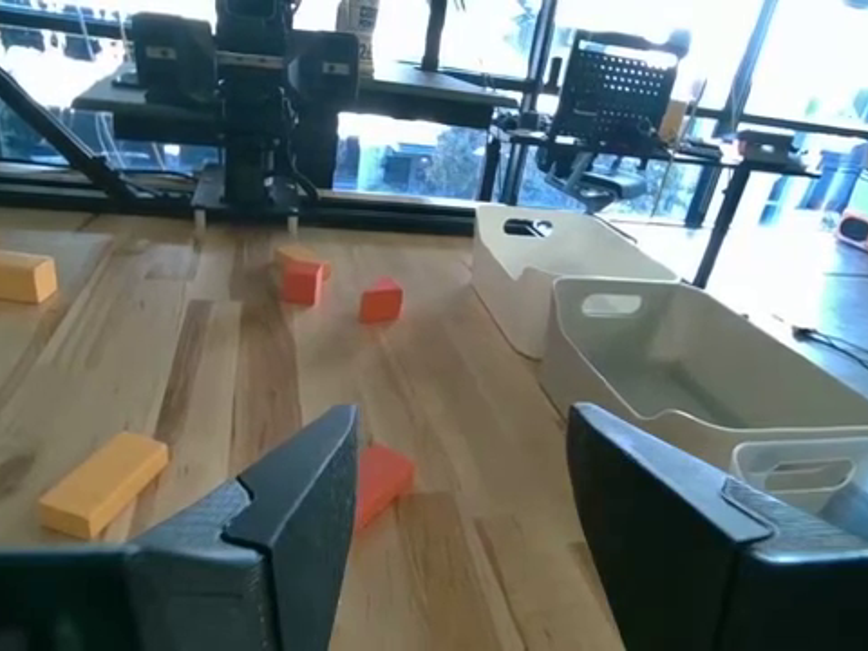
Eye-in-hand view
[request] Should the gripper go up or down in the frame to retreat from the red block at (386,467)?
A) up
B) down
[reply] A
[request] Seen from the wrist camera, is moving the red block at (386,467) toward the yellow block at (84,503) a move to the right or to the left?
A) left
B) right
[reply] A
